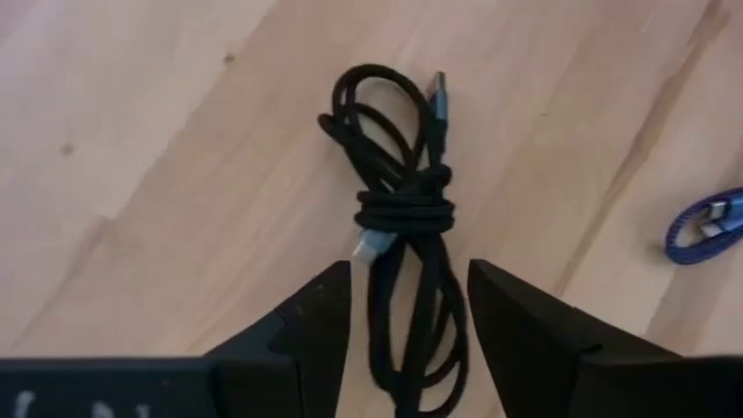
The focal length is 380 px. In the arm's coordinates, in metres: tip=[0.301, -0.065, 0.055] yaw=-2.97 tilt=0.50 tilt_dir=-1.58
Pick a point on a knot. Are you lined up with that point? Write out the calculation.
Knot: pixel (411, 210)
Spot straight below the gripper: (385, 274)
Error right in the picture ~ 0.010 m
Error up in the picture ~ 0.026 m
Picture right, in the arm's axes = (cos(yaw), sin(yaw)) = (cos(-2.97), sin(-2.97)) = (-0.985, -0.171)
Picture up, in the arm's axes = (-sin(yaw), cos(yaw)) = (0.171, -0.985)
Move = error right * picture right + error up * picture up = 0.010 * (-0.985, -0.171) + 0.026 * (0.171, -0.985) = (-0.005, -0.027) m
New position = tip + move = (0.301, -0.065) + (-0.005, -0.027) = (0.296, -0.092) m
Distance to move = sqrt((-0.005)**2 + (-0.027)**2) = 0.027 m
Lined up (within 0.02 m)? 0.027 >= 0.02, so no
